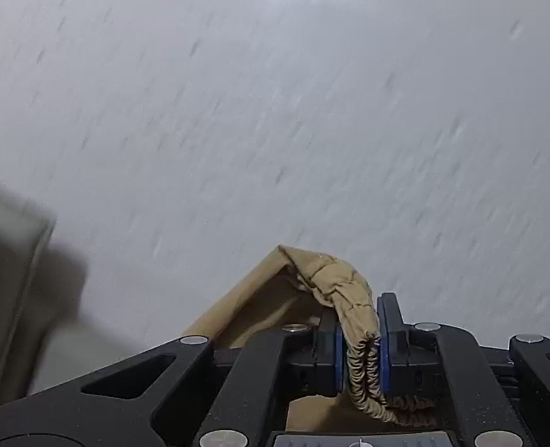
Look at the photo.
- Along the viewing direction, how far away is the spot at pixel column 487, row 200? Report lengths in centimetres. Answer in JSON.
- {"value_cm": 61.8}
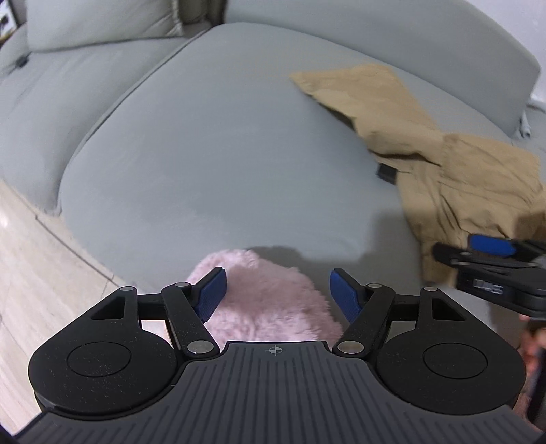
- Along the viewing direction, how far away is the spot at pixel column 381, row 278? Report lengths in centimetres. Answer in JSON.
- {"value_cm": 24.6}
